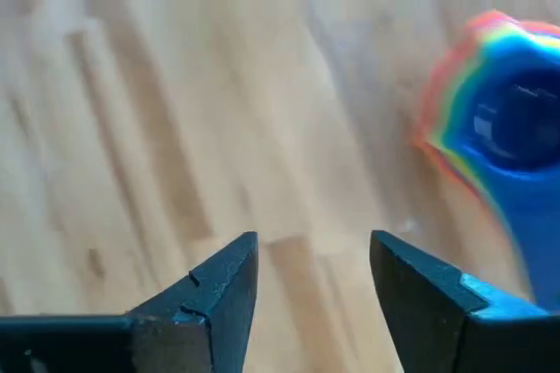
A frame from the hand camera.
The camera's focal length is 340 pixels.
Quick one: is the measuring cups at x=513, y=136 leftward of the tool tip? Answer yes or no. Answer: No.
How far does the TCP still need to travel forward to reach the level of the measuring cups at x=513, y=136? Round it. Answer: ~6 cm.
